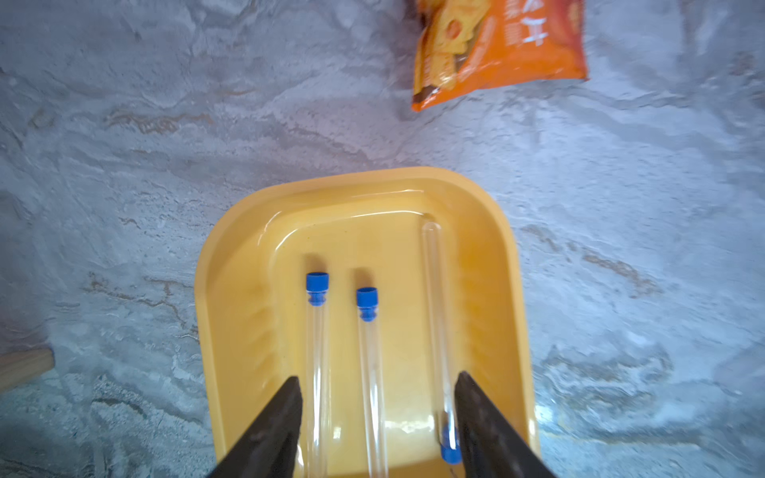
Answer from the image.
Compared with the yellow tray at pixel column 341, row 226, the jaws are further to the right in the image.
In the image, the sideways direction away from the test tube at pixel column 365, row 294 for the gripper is right.
